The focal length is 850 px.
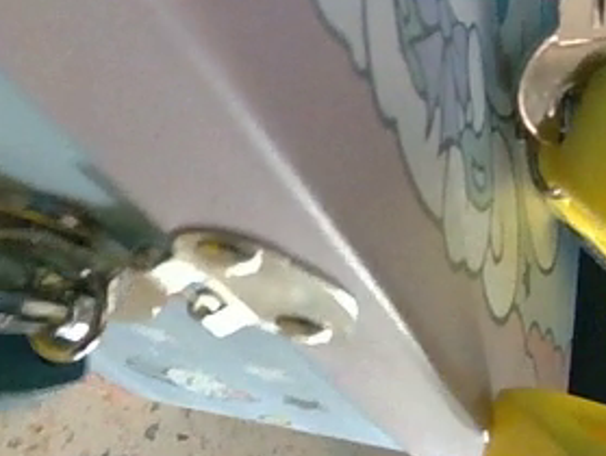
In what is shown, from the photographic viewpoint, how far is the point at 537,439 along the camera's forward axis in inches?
3.45

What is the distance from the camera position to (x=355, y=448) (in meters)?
0.272

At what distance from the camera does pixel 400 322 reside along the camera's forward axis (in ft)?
0.250

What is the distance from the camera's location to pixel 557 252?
129 millimetres

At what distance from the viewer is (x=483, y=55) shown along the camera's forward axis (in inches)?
3.60

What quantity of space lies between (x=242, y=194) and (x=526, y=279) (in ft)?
0.203

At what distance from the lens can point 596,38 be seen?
9.7 centimetres

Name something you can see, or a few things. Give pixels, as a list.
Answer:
- shiny hasp (226, 287)

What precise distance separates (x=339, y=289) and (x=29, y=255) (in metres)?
0.028

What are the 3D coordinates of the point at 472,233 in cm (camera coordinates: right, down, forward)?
(1.7, 0.0, 9.1)

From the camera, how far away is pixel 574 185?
0.324ft

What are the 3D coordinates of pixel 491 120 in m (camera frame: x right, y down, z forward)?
(0.020, -0.012, 0.096)

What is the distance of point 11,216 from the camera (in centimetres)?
7.5
